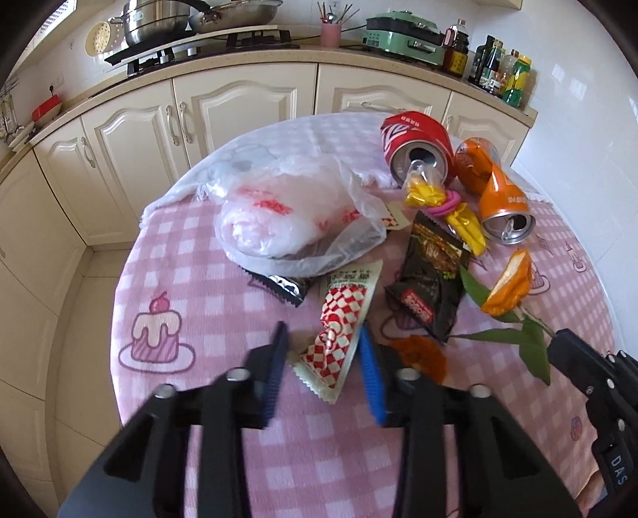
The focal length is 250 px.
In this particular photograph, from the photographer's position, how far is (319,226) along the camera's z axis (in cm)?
12.0

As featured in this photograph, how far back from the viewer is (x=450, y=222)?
172 millimetres

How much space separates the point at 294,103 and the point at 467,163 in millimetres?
563

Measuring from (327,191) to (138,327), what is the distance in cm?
13.9

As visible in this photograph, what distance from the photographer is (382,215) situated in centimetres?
13.3

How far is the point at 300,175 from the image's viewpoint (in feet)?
0.421

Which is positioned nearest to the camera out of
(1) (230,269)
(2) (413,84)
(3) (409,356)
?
(3) (409,356)

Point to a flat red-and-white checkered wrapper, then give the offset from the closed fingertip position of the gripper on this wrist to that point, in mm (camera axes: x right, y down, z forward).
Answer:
(343, 323), offset (11, -7, -12)

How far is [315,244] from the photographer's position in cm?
12.2

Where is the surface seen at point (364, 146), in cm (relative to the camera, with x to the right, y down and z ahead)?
(4.9, -13.9, 25.8)

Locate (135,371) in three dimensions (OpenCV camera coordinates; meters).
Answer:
(-0.106, 0.060, 0.101)

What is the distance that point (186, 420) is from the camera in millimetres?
63

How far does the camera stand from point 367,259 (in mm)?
162

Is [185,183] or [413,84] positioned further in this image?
[413,84]

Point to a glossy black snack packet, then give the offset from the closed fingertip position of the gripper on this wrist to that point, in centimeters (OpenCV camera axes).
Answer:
(433, 279), offset (7.3, -2.6, 1.8)

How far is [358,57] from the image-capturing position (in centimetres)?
45.9

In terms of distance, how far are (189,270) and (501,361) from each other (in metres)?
0.217

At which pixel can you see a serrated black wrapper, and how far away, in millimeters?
(281, 285), 132 millimeters

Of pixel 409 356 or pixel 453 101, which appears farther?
pixel 453 101

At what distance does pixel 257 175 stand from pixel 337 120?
254mm
